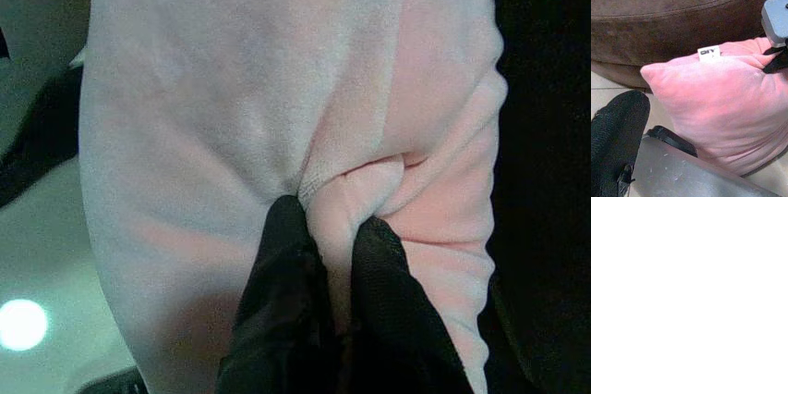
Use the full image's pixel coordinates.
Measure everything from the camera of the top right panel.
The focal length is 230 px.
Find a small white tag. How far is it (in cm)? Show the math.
Pixel: (708, 52)
Edge pixels: (699, 55), (719, 51)
Size in pixels = √((719 - 699)² + (55 - 51)²) = 20 px
Actual size ≈ 2.9 cm
Depth = focal length × actual size / size in pixels = 230 × 2.9 / 20 = 33.4 cm
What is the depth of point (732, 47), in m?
0.342
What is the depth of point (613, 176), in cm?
6.7
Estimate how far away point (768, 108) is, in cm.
35.1
